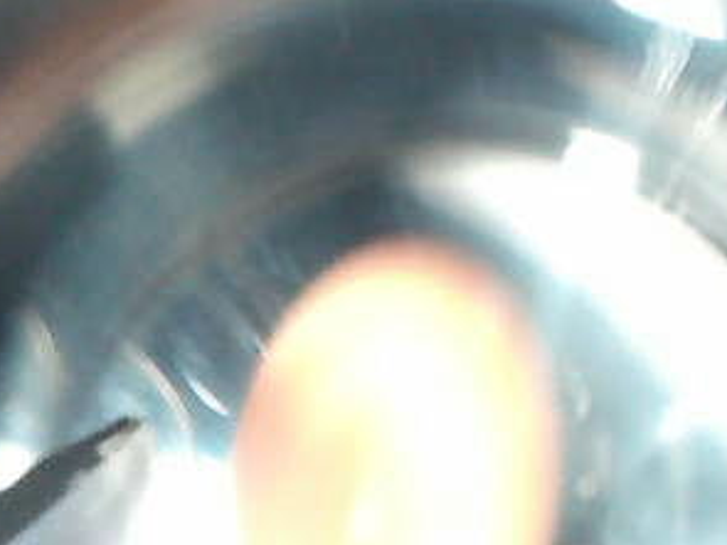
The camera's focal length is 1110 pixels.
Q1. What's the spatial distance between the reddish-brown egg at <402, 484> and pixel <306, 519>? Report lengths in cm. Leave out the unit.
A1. 1.3

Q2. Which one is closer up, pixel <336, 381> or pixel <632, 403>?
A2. pixel <336, 381>

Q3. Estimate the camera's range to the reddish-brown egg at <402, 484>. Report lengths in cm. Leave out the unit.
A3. 13.6

